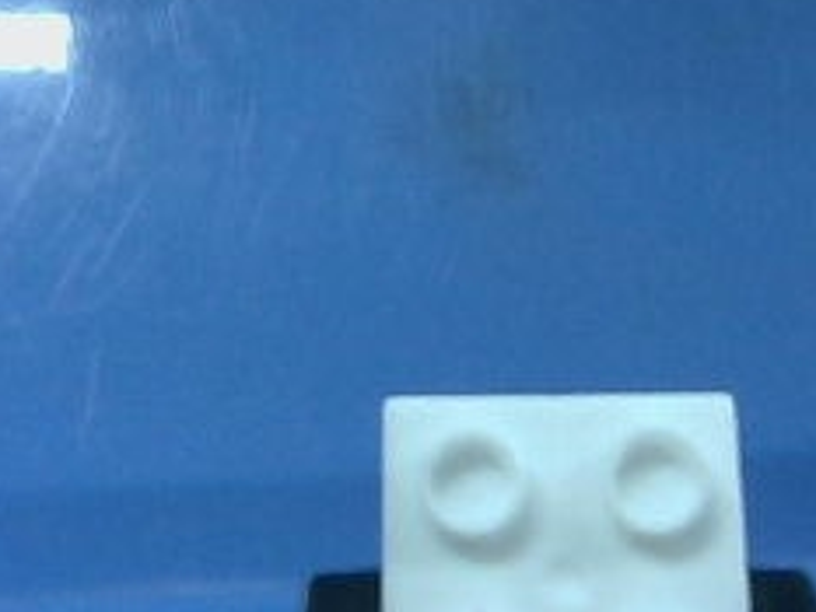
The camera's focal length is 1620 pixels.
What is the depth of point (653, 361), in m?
0.276
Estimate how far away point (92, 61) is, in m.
0.295
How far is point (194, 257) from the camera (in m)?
0.281
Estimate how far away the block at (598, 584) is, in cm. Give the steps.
Physical size ≈ 3.2 cm
Edges: (382, 588), (743, 583)
Size in pixels = √((743 - 382)² + (588 - 583)²) = 361 px
Depth = focal length × physical size / size in pixels = 1620 × 3.2 / 361 = 14.4 cm
